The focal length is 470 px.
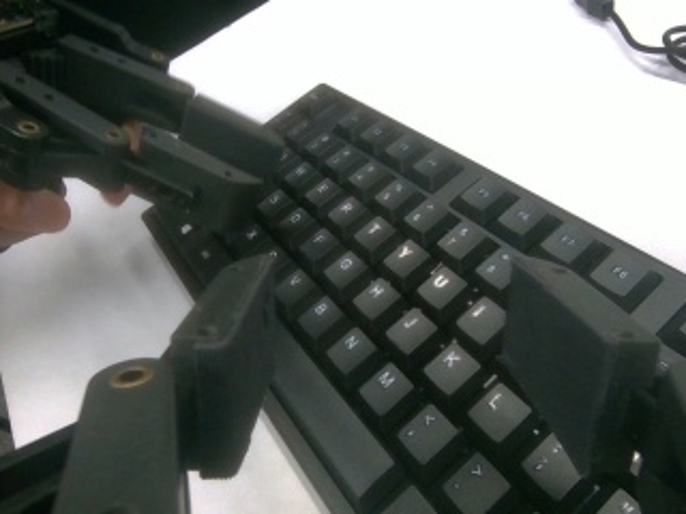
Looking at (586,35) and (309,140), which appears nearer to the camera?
(309,140)

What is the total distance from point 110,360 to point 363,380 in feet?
0.42

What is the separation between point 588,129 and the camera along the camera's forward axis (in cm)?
21.8

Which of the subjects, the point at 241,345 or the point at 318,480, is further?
the point at 318,480

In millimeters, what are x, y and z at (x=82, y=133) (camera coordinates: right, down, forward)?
(-80, -38, 143)

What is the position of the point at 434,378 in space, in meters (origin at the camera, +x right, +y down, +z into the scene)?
(0.028, 0.037, 0.143)

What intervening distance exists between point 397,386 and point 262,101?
234mm

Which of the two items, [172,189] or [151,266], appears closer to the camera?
[172,189]

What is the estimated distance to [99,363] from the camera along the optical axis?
21.3cm

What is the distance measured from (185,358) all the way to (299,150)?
0.18 m

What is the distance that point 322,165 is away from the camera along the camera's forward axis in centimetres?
22.2

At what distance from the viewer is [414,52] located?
30.0 cm

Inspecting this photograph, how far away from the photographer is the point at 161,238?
0.23 meters

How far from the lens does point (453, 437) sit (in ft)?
0.43

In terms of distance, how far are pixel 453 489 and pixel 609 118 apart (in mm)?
186

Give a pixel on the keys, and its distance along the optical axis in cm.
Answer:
(389, 290), 16.8 cm

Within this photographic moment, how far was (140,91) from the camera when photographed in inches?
7.33

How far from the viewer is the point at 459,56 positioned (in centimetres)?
28.4
